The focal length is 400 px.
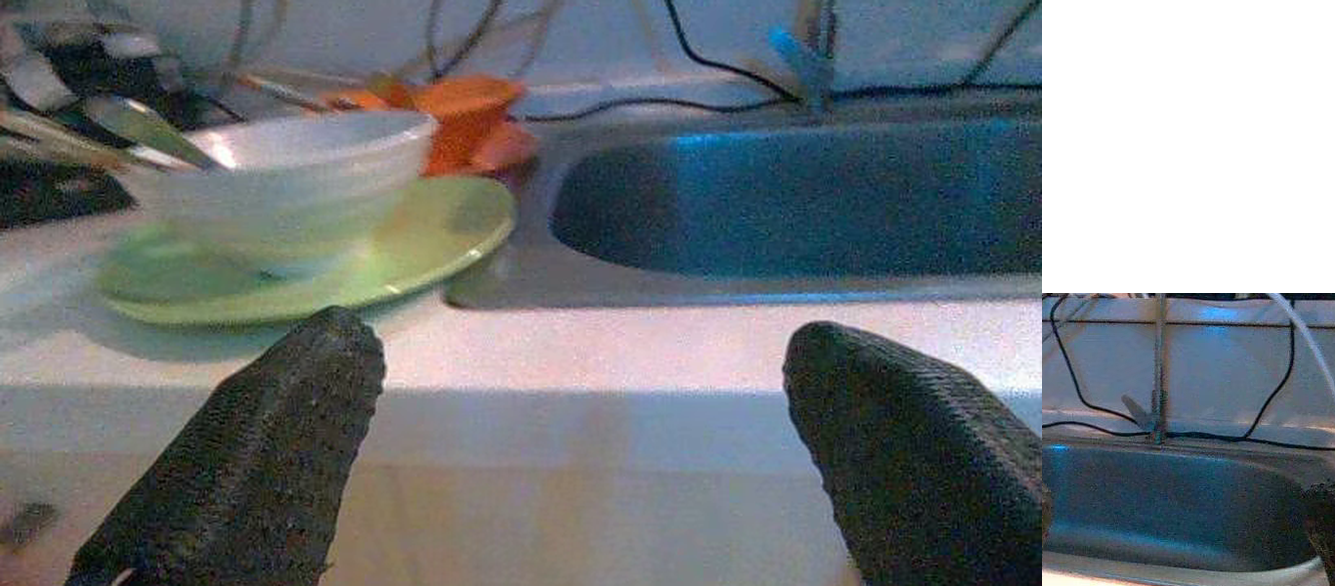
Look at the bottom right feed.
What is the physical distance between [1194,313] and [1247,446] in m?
0.232

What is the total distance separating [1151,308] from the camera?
0.641 m

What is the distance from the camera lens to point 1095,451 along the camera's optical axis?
2.046 ft

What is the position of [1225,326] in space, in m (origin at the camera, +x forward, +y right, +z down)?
(0.652, 0.059, -0.181)

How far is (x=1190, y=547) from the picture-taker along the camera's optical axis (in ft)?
2.051

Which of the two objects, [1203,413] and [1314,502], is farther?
[1203,413]

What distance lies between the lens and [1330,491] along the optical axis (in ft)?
0.306

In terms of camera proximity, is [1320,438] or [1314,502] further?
[1320,438]

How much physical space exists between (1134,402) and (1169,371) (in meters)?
0.092

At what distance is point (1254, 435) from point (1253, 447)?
3.1 centimetres

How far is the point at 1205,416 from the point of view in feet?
2.300

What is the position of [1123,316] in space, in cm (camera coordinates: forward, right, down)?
(65.2, -10.8, -20.1)

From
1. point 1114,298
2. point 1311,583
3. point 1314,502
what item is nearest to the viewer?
point 1314,502

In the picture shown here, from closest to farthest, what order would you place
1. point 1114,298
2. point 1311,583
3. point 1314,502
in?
point 1314,502 < point 1311,583 < point 1114,298

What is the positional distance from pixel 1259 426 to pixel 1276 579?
0.436 meters

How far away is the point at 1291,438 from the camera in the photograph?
0.681m

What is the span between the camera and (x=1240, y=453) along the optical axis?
63.0 cm

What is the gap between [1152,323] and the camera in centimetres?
65.7

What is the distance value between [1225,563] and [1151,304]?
426 millimetres

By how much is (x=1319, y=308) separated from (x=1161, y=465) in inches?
13.29

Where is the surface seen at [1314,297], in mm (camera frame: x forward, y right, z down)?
(658, 197, -225)

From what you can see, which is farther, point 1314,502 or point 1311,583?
point 1311,583

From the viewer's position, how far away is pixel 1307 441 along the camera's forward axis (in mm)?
678
